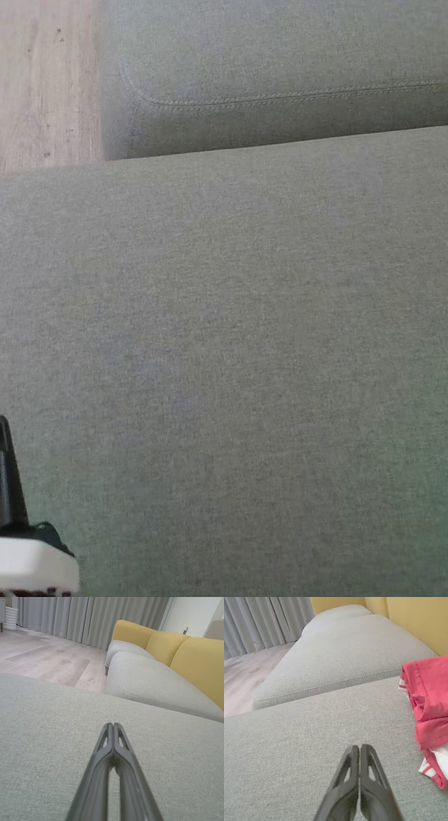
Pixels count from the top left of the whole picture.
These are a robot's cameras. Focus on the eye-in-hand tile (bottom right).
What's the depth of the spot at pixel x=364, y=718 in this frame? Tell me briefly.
The spot at pixel x=364, y=718 sits 0.300 m from the camera.
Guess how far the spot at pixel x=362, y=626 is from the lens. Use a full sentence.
Looking through the camera, the spot at pixel x=362, y=626 is about 1.069 m away.
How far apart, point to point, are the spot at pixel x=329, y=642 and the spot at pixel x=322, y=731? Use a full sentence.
The estimated distance from the spot at pixel x=322, y=731 to the spot at pixel x=329, y=642 is 0.658 m.
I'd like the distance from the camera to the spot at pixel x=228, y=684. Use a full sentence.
The spot at pixel x=228, y=684 appears at a camera distance of 2.322 m.
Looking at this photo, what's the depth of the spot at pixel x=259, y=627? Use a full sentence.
The z-distance from the camera to the spot at pixel x=259, y=627 is 3.592 m.
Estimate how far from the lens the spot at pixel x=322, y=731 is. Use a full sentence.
In camera coordinates, the spot at pixel x=322, y=731 has a depth of 0.295 m.
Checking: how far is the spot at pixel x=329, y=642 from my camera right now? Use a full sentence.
In camera coordinates, the spot at pixel x=329, y=642 has a depth of 0.892 m.
